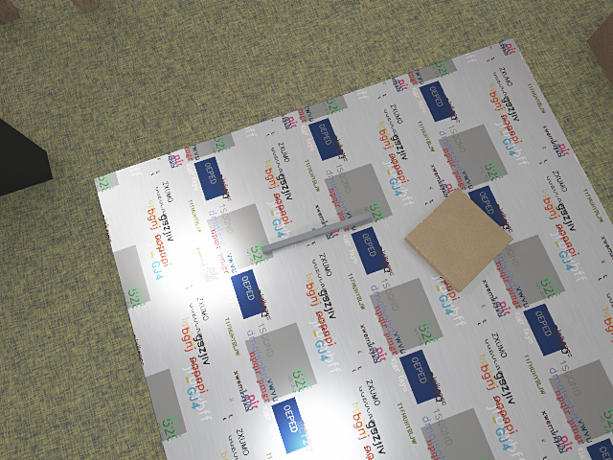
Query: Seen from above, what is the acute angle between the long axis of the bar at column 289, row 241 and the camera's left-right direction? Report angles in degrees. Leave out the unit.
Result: 18
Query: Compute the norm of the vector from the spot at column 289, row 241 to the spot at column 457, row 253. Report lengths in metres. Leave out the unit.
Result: 0.31
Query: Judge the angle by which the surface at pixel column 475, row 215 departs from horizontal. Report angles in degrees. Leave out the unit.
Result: 0
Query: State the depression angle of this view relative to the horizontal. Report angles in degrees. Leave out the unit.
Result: 76
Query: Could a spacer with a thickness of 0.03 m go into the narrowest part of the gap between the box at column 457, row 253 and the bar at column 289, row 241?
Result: yes
